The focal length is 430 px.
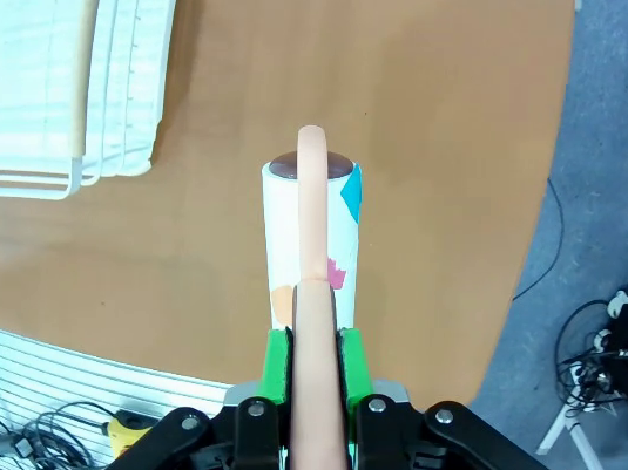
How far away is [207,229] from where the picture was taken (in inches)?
16.83

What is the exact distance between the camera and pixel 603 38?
1060 mm

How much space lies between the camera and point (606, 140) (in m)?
1.166

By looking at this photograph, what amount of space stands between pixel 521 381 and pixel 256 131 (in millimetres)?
1534

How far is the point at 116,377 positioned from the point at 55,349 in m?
0.118

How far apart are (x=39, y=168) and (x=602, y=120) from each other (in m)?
1.498

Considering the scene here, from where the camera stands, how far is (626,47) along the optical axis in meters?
1.057

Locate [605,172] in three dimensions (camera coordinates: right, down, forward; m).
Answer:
(0.986, -0.227, 1.199)

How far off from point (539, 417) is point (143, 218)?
69.95 inches

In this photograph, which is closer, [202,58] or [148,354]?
[202,58]

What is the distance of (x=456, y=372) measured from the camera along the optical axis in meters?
0.465

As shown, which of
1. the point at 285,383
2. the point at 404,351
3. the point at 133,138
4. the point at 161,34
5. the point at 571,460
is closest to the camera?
the point at 285,383

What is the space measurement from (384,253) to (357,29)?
0.725 ft

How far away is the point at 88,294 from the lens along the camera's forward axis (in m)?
0.460

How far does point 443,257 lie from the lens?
1.389ft

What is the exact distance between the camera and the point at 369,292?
0.439m

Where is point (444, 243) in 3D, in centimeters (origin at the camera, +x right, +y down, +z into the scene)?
(13.2, 0.7, 41.9)

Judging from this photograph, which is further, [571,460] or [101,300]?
[571,460]

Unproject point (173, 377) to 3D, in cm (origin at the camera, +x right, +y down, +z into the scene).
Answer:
(-20.9, 20.8, 57.8)

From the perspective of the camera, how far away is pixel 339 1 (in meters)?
0.353

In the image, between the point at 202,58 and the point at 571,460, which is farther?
the point at 571,460

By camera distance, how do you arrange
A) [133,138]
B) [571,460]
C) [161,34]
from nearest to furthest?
[161,34]
[133,138]
[571,460]

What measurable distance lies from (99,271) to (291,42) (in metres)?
0.326
